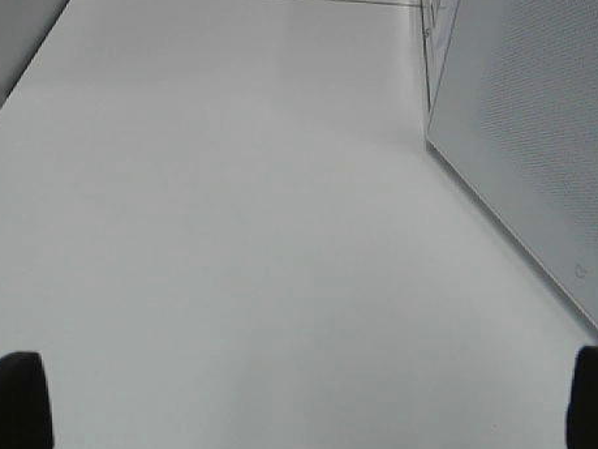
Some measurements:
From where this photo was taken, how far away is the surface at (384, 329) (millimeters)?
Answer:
429 mm
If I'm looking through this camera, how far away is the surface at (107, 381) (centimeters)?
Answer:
39.9 cm
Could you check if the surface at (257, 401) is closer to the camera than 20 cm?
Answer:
No
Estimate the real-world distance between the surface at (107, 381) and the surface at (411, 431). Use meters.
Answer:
0.187 m
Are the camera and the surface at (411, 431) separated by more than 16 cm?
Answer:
Yes
